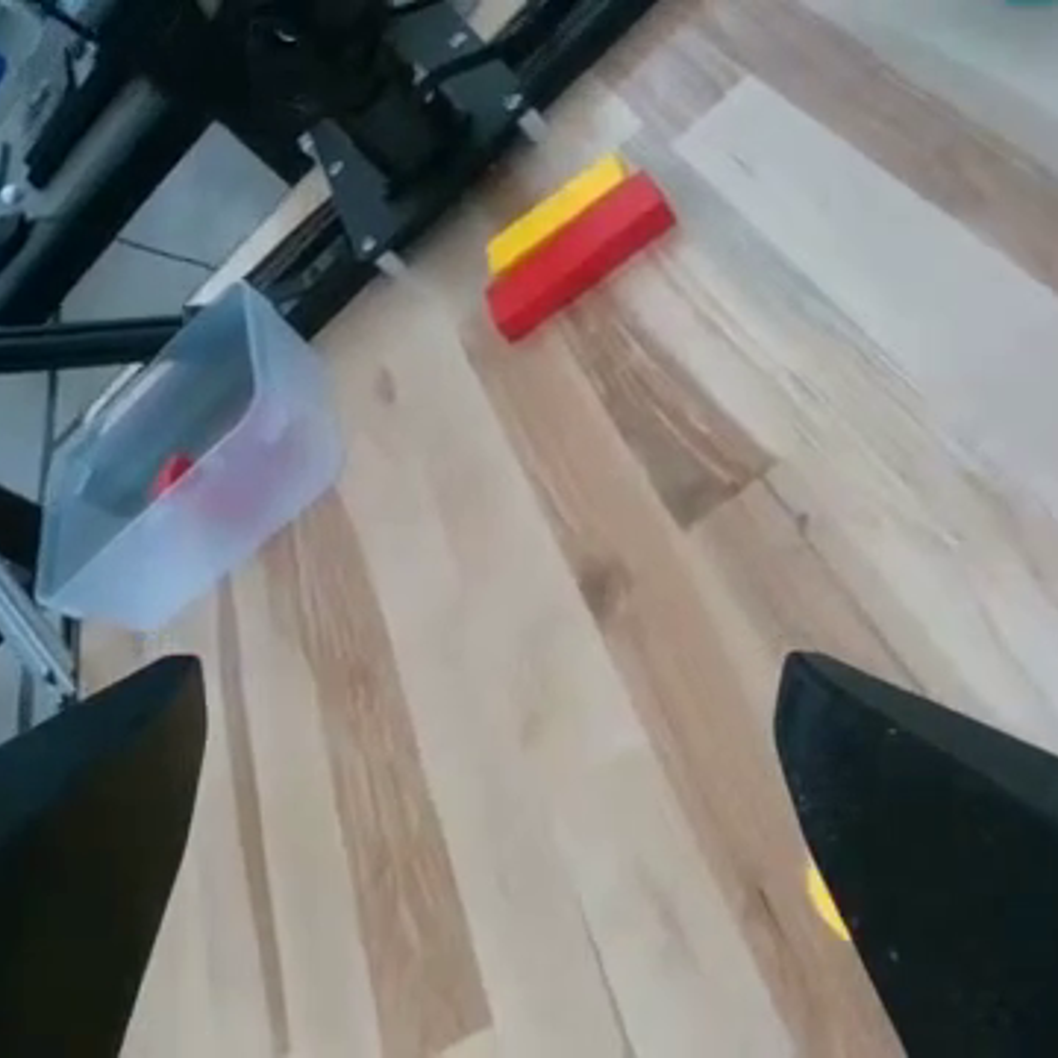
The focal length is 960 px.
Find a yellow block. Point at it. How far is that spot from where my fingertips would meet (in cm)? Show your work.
Where the fingertips would meet: at (496, 697), depth ≈ 10.9 cm
Yellow block: at (606, 174), depth ≈ 43.8 cm
Forward = object depth − fingertip depth = 43.8 − 10.9 = 32.9 cm
Right of the fingertips ≈ 8.3 cm
Down from the fingertips ≈ -18.4 cm
Total distance = √(forward² + right² + down²) = √(32.9² + 8.3² + (-18.4)²) = 38.6 cm
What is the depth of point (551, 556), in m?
0.376
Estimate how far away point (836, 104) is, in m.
0.380
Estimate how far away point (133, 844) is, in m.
0.086
